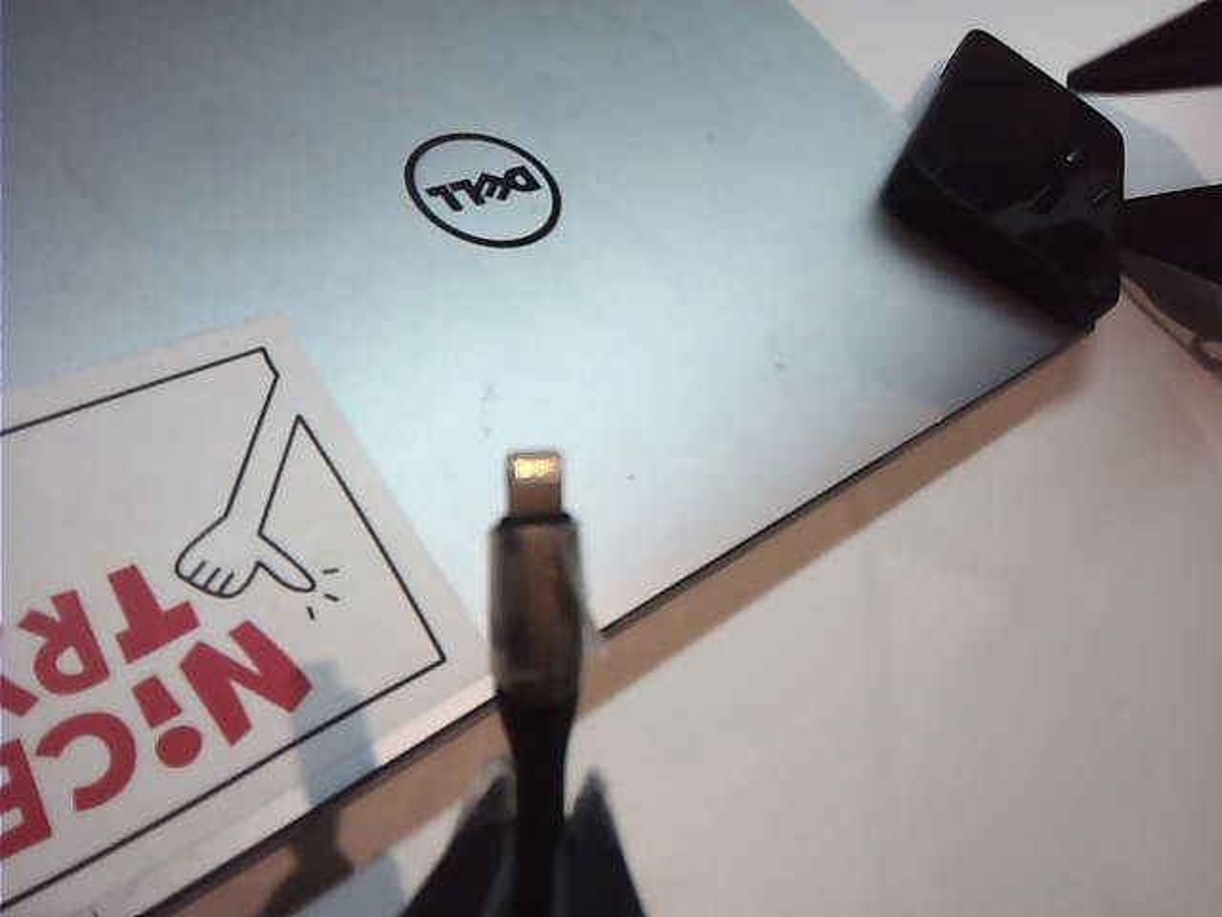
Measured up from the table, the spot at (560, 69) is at 2.0 cm.
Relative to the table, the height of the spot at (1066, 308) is 2.4 cm.
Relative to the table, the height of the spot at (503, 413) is 2.0 cm.
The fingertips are 8.0 cm off the table.
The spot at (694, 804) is 0.0 cm above the table.
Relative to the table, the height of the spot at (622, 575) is 2.0 cm.
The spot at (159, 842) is 2.1 cm above the table.
